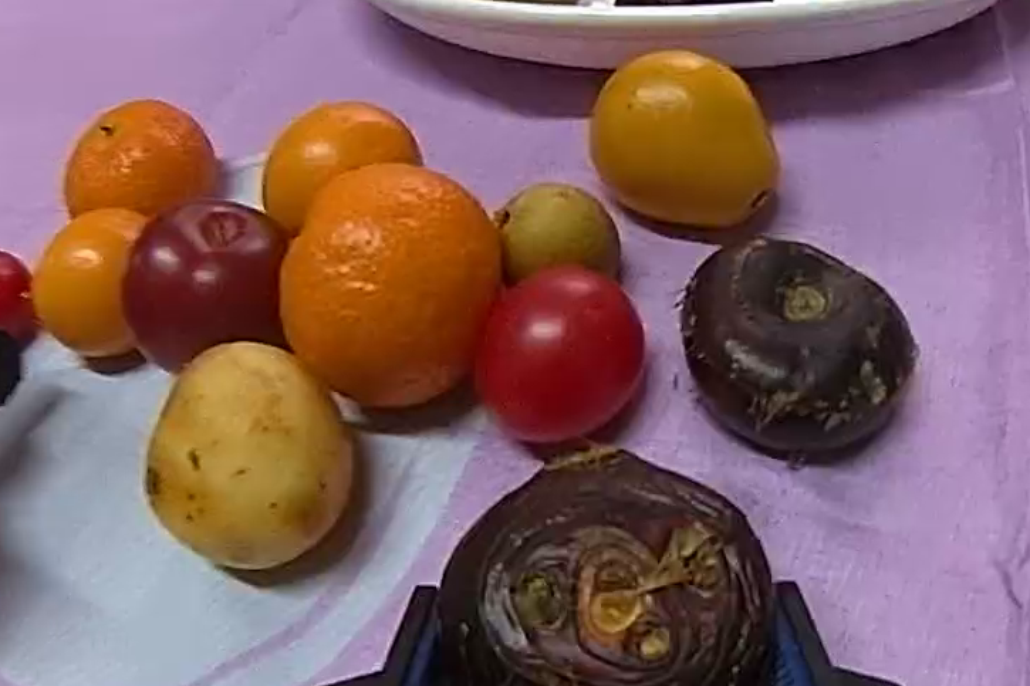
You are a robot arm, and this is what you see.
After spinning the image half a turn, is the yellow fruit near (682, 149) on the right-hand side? no
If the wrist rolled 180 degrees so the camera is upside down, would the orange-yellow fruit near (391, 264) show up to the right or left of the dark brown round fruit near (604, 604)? right
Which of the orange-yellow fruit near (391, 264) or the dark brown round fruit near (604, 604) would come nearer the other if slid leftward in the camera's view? the dark brown round fruit
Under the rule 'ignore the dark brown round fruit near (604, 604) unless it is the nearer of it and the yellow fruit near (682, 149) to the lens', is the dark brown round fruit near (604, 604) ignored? no
